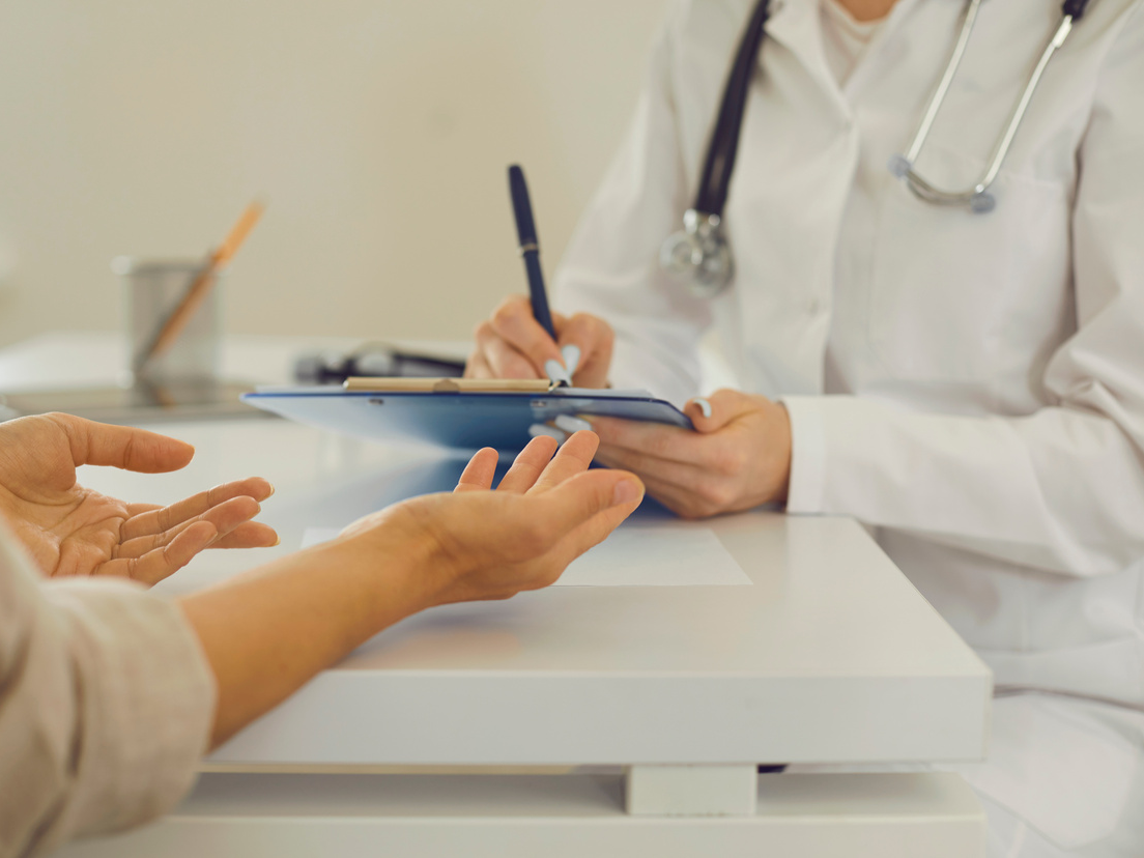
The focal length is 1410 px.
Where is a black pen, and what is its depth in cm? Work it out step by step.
Pixel: (530, 250)
Edges: (513, 164), (551, 339)
Span in the image = sqrt((551 - 513)^2 + (339 - 164)^2) = 179 px
Actual span: about 11.0 cm
Depth = focal length * actual span / span in the image = 1410 * 11.0 / 179 = 86.6 cm
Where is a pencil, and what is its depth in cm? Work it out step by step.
Pixel: (200, 286)
Edges: (139, 371), (261, 202)
Span in the image = sqrt((261 - 139)^2 + (371 - 202)^2) = 208 px
Actual span: about 16.6 cm
Depth = focal length * actual span / span in the image = 1410 * 16.6 / 208 = 112.5 cm
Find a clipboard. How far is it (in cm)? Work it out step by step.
Pixel: (455, 409)
Edges: (242, 398), (690, 421)
Span in the image = sqrt((690 - 242)^2 + (421 - 398)^2) = 449 px
Actual span: about 22.0 cm
Depth = focal length * actual span / span in the image = 1410 * 22.0 / 449 = 69.1 cm
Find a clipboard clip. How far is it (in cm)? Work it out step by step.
Pixel: (447, 387)
Edges: (344, 383), (555, 387)
Span in the image = sqrt((555 - 344)^2 + (387 - 383)^2) = 211 px
Actual span: about 10.1 cm
Depth = focal length * actual span / span in the image = 1410 * 10.1 / 211 = 67.5 cm
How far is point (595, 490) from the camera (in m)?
0.57
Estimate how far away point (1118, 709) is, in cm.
79.4
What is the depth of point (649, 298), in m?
1.07
